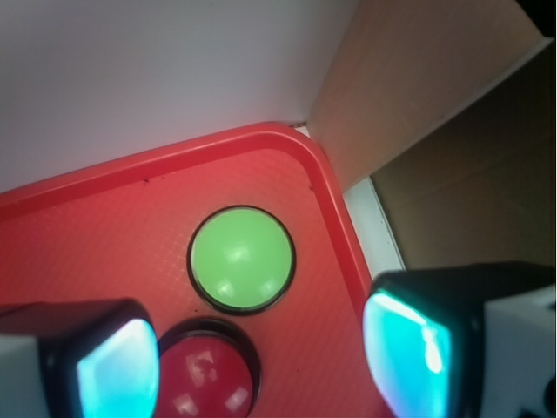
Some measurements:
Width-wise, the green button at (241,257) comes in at 7.6 cm.
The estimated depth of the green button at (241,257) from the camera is 20.7 cm.
